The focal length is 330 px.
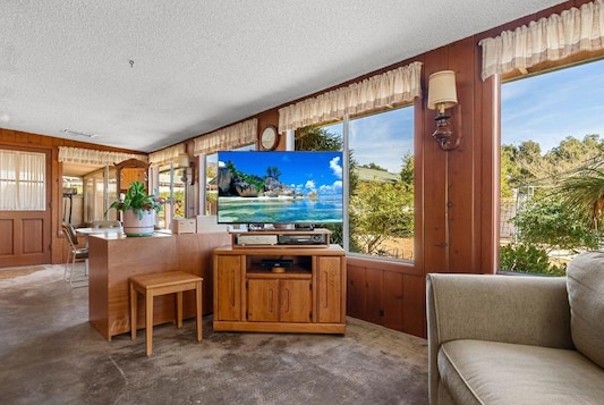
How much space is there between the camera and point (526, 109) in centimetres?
237

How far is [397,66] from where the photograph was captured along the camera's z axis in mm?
2850

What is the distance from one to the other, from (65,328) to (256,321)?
1.57 m

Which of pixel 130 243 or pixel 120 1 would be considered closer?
pixel 120 1

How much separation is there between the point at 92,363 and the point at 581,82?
352 cm

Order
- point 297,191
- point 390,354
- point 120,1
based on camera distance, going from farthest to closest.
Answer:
point 297,191 → point 390,354 → point 120,1

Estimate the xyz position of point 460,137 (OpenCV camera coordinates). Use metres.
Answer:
(1.15, -0.47, 2.50)

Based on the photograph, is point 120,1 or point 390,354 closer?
point 120,1

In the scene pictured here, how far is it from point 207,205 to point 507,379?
4.85 m

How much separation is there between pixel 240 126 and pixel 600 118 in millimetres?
3533

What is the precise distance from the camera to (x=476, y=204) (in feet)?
8.03

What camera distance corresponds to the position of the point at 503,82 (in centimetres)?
245

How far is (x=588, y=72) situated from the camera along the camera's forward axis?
84.6 inches

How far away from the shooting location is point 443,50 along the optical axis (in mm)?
2591

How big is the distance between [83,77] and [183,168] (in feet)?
8.95

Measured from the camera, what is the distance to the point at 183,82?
126 inches

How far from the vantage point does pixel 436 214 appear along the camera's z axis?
262 cm

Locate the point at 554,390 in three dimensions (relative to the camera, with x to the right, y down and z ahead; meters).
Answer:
(0.77, 0.58, 1.06)

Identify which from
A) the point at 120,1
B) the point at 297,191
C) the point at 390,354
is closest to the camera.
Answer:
the point at 120,1

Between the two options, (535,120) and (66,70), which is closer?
(535,120)

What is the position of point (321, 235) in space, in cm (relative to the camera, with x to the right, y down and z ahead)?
(15, 27, 275)

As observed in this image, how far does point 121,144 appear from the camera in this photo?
237 inches

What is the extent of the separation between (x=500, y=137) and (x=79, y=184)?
7994 mm
